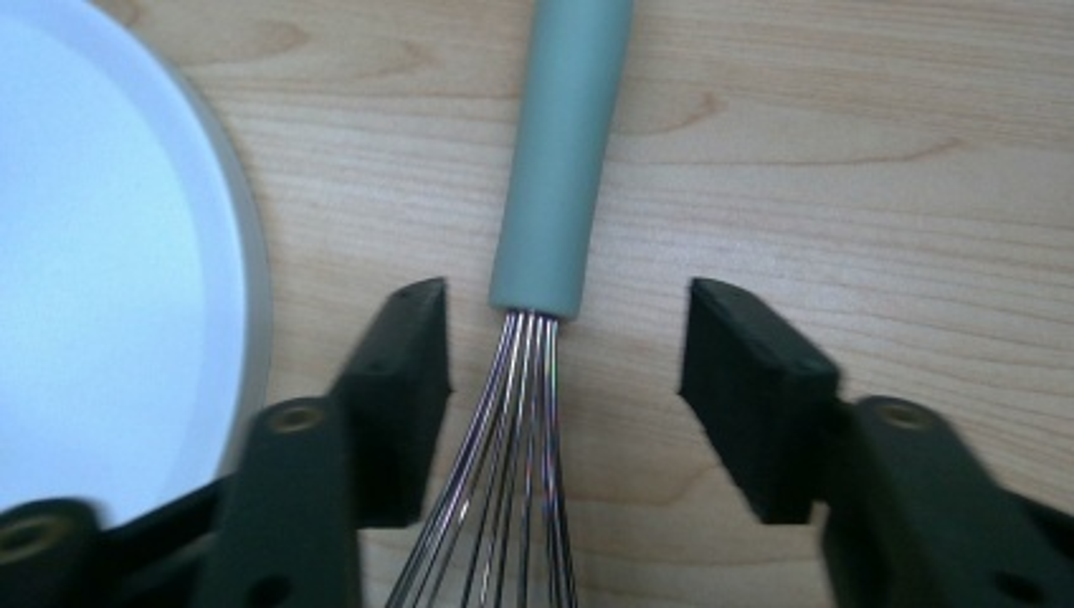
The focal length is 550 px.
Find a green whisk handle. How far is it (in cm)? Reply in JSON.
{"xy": [578, 36], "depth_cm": 12.8}
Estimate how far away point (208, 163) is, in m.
0.143
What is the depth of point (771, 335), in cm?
7.9
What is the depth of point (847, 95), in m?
0.149
